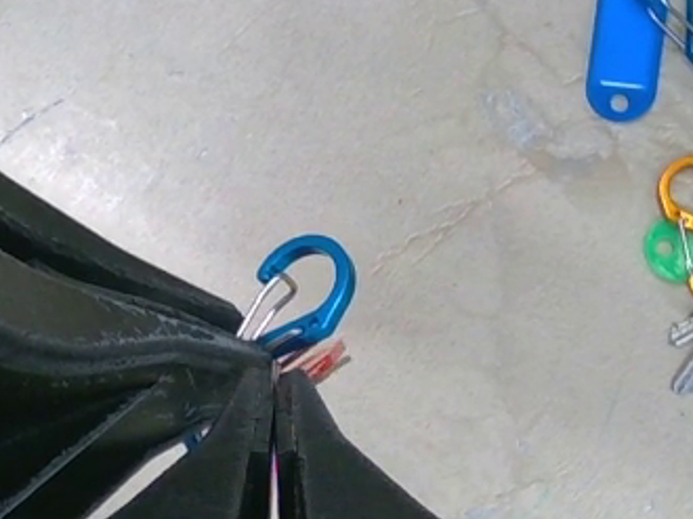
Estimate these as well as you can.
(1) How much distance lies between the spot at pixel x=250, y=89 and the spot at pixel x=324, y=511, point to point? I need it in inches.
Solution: Around 8.5 inches.
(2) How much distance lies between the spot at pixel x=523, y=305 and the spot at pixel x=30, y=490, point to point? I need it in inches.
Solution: Around 7.6 inches.
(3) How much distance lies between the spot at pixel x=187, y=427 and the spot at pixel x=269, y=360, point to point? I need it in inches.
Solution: Around 0.8 inches.
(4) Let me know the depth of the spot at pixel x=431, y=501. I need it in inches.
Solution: Looks like 10.8 inches.
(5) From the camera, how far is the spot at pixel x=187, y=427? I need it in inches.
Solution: Approximately 6.0 inches.
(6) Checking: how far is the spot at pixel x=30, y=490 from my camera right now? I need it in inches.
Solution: The depth is 4.6 inches.
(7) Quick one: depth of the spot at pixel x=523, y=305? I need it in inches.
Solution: Looks like 10.9 inches.
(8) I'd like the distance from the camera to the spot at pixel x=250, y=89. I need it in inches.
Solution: Somewhere near 11.0 inches.
